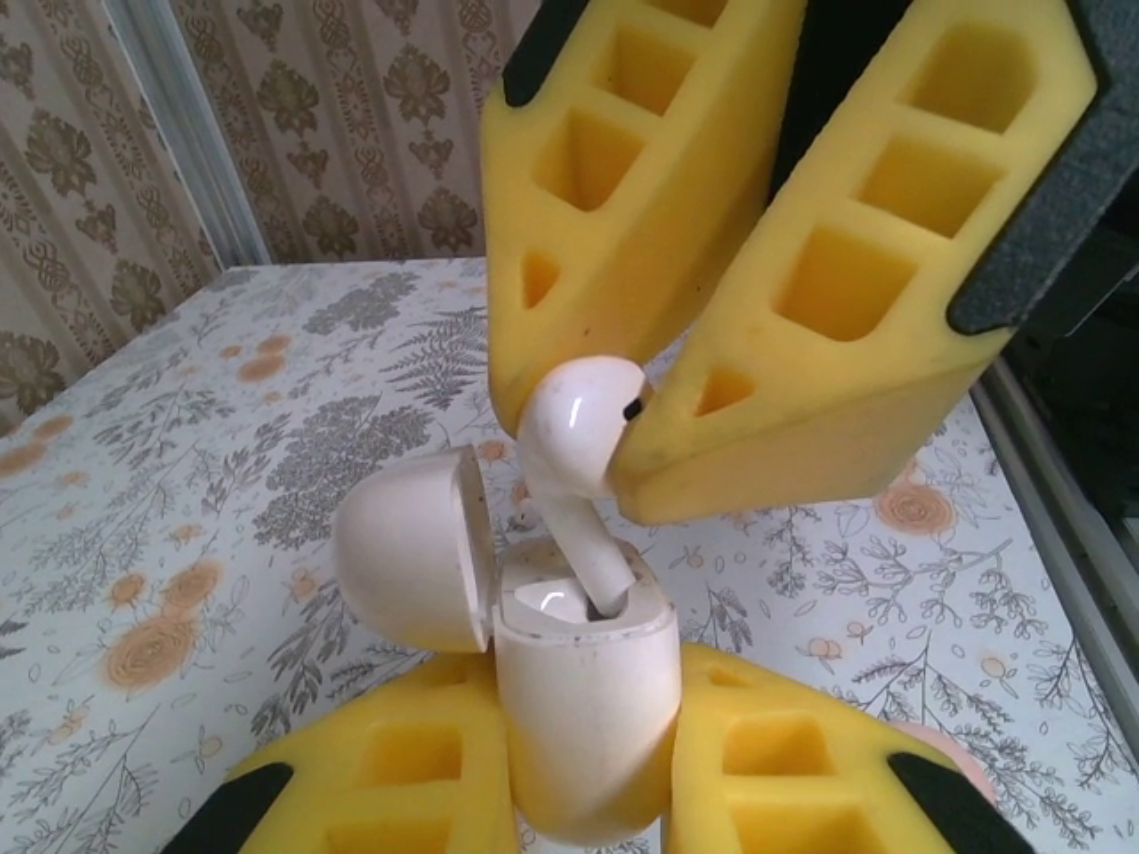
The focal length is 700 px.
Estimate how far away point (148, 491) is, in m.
0.46
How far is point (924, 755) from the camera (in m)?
0.06
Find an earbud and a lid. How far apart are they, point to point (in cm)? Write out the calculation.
Earbud: pixel (579, 410), depth: about 7.1 cm
Lid: pixel (413, 547), depth: about 7.0 cm
Offset in the image plane: about 2.2 cm
Depth offset = 7.1 - 7.0 = 0.1 cm
Straight-line distance = sqrt(offset in the image plane^2 + depth offset^2) = sqrt(2.2^2 + 0.1^2) = 2.2 cm
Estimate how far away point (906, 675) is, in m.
0.29
